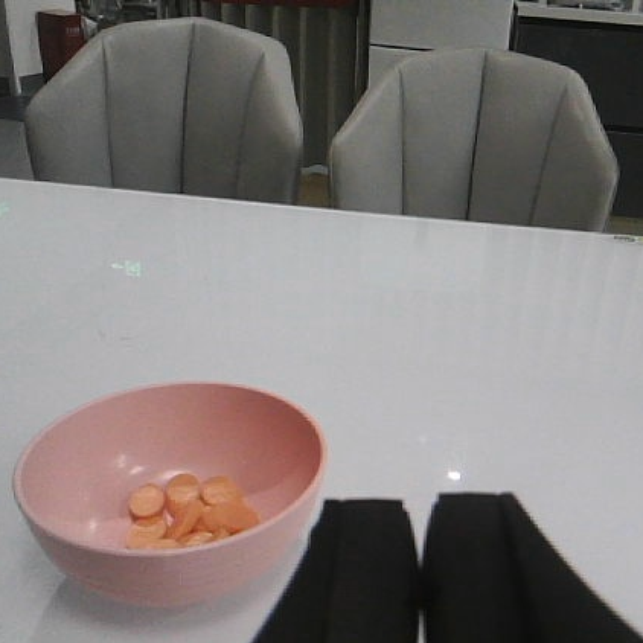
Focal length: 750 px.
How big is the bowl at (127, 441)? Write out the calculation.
Physical span ≈ 12.2 cm
Edge pixels: (14, 494), (316, 494)
Span in pixels = 316 - 14 = 302 px
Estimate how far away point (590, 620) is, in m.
0.083
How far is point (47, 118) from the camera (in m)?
1.287
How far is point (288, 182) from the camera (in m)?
1.289
